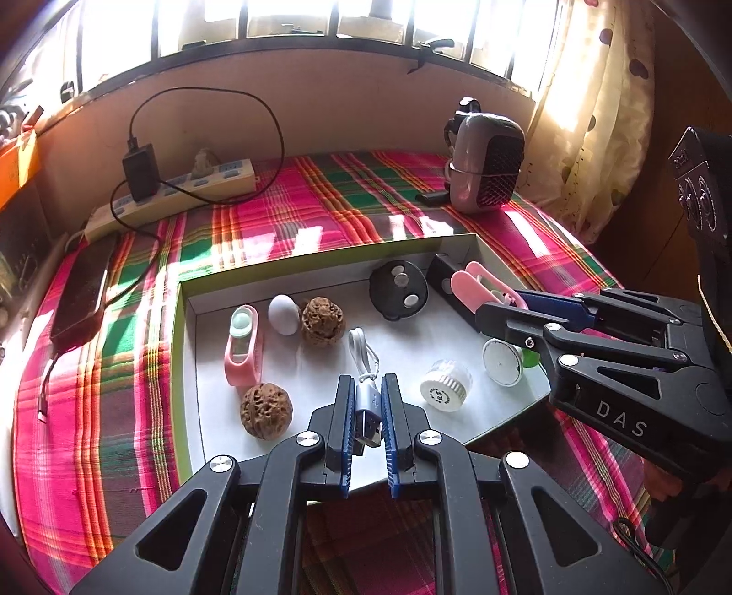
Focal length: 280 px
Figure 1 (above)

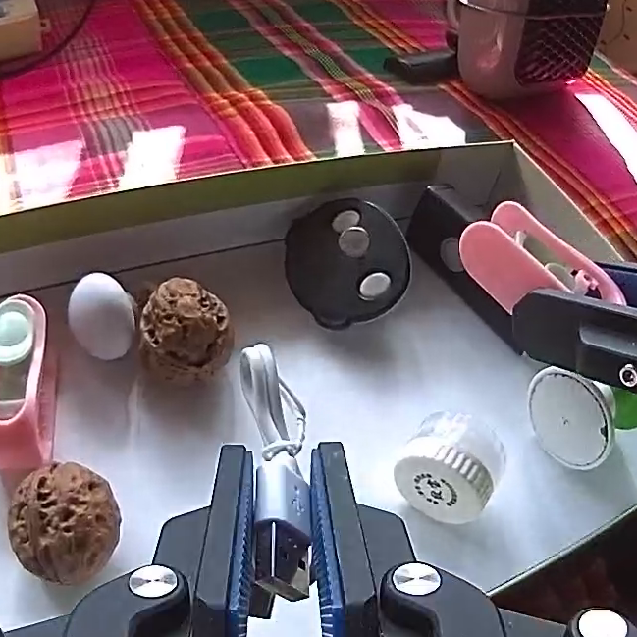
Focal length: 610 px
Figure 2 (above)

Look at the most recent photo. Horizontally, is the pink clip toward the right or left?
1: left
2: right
1
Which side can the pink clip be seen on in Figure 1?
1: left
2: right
1
